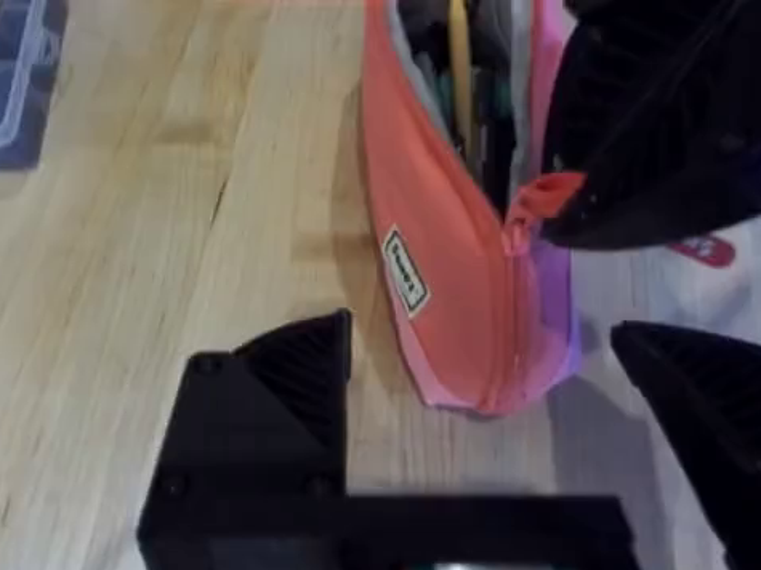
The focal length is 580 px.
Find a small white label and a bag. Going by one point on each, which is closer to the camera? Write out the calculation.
Small white label: at (404, 271), depth: about 25.2 cm
Bag: at (462, 240), depth: about 20.7 cm
Depths: 20.7 < 25.2
Answer: bag
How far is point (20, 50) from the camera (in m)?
0.320
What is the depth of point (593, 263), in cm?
30.1
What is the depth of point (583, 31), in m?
0.172
